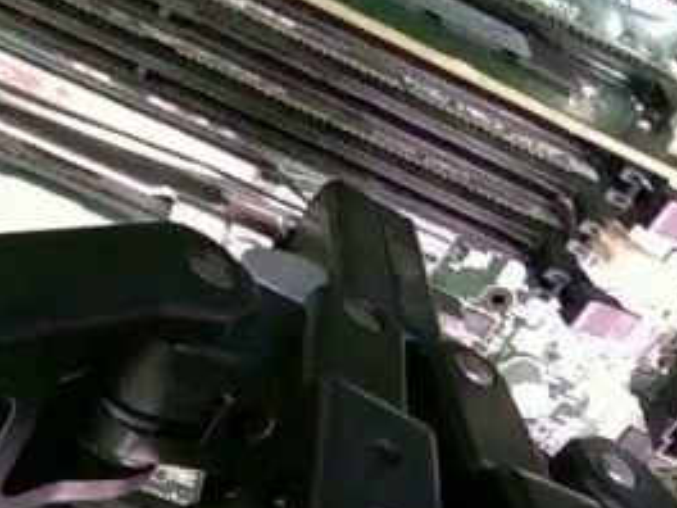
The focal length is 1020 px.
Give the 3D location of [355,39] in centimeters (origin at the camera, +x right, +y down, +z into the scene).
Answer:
(0.2, -3.2, 15.6)

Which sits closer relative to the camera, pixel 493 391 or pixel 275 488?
pixel 275 488

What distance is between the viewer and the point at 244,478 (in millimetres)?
104

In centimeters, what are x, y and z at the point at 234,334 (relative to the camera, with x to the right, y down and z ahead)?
(-1.2, 0.9, 11.2)

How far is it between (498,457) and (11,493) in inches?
2.02

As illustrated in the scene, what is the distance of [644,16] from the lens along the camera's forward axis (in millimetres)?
156

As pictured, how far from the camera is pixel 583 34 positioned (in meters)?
0.16

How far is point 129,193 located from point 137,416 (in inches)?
2.68

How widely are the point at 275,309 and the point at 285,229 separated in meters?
0.06

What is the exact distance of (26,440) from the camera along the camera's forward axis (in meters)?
0.10

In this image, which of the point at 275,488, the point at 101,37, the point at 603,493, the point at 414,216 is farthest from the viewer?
the point at 414,216

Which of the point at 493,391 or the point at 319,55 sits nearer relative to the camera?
the point at 493,391

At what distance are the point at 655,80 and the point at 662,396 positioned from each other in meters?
0.07

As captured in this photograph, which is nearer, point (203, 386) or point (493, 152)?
point (203, 386)

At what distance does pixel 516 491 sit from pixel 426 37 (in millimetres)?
58

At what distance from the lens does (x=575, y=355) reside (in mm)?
192

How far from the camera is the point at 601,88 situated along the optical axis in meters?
0.15

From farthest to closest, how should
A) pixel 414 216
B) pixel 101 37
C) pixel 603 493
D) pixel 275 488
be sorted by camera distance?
pixel 414 216, pixel 101 37, pixel 603 493, pixel 275 488

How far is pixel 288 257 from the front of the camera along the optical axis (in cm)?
13.6

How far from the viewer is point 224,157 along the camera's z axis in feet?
0.55

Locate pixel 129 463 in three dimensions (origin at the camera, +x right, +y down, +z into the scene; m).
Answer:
(-0.023, 0.023, 0.109)

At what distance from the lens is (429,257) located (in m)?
0.18
